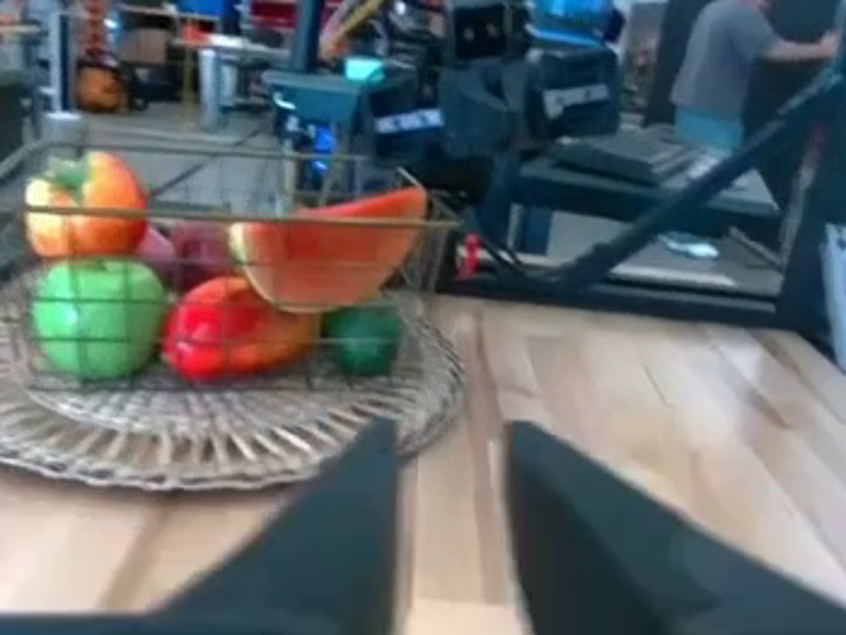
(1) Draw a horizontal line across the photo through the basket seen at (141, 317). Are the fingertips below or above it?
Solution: Below.
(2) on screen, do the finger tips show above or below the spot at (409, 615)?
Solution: Above.
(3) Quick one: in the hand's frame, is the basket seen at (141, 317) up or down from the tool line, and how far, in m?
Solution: Down: 0.080 meters.
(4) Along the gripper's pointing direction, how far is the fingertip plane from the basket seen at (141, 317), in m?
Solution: 0.276 meters.
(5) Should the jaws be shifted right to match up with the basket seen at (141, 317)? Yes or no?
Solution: No.
